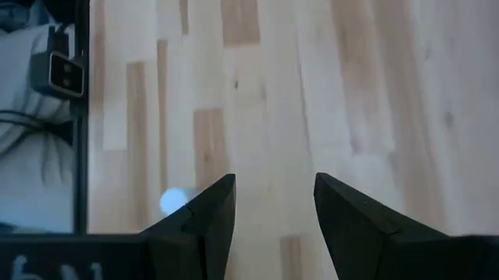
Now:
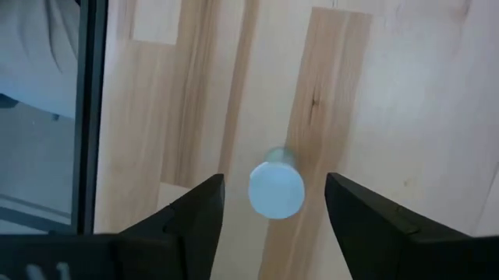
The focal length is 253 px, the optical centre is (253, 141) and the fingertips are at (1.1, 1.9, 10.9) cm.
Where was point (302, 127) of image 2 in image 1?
[203, 174]
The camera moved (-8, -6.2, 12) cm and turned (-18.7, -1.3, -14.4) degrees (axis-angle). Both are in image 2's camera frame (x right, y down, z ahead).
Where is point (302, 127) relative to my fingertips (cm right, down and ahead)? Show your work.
Match in image 1: (203, 174)
Lens distortion: small
With the camera's turn undone = (203, 174) rotated by (18.7, 1.3, 14.4) degrees = (212, 78)
Parallax in x = 212 - 302 = -90 px
Pixels from centre = 212 - 253 = -41 px
Depth = (focal length * move right - pixels from centre * move ahead) / parallax = (253 * (-8) - (-41) * 12) / (-90) = (-2024 - (-492)) / (-90) = -1532 / (-90) = 17.0 cm
Right of the camera = (x - centre x) * depth / focal length = (302 - 253) * 17.0 / 253 = 3.3 cm
Down from the camera = (y - centre y) * depth / focal length = (127 - 141) * 17.0 / 253 = -0.9 cm
Offset = (right, down, depth) - fingertips = (3.3, -0.9, 17.0) - (1.1, 1.9, 10.9) = (2.2, -2.8, 6.1) cm
Between the fingers? no
